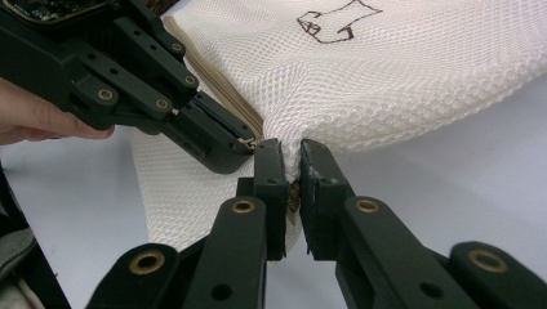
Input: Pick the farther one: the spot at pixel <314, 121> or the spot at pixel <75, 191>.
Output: the spot at pixel <75, 191>
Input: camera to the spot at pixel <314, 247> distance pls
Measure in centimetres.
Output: 8.1 centimeters
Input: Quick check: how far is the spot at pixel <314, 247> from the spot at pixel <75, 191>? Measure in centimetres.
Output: 24.5 centimeters
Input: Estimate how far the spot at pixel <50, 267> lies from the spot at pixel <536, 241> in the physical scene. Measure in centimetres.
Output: 30.8 centimeters
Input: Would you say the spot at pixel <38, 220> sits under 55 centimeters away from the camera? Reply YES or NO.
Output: YES
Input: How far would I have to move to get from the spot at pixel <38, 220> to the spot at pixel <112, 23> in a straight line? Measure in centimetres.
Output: 20.3 centimeters
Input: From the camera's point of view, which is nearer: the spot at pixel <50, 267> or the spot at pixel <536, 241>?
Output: the spot at pixel <536, 241>
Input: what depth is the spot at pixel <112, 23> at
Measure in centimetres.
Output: 13.8 centimeters
